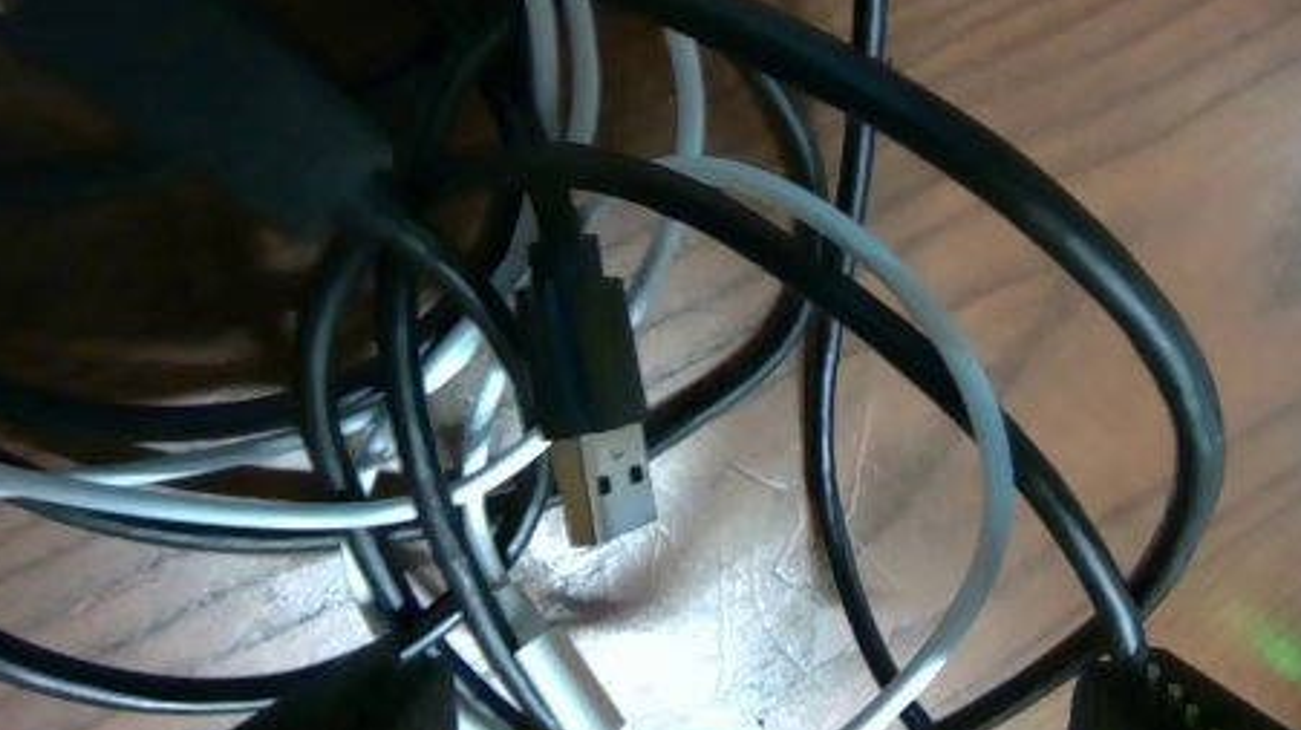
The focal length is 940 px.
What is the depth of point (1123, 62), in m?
0.168
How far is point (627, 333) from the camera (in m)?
0.106
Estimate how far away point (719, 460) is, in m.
0.159
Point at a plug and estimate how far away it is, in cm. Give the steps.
Position in the image: (572, 301)
Endpoints: (562, 234), (613, 539)
Span in the image = √((613 − 562)² + (539 − 234)²) = 309 px
Physical span ≈ 3.5 cm
Distance from the camera = focal length × physical span ÷ span in the image = 940 × 3.5 ÷ 309 = 10.6 cm
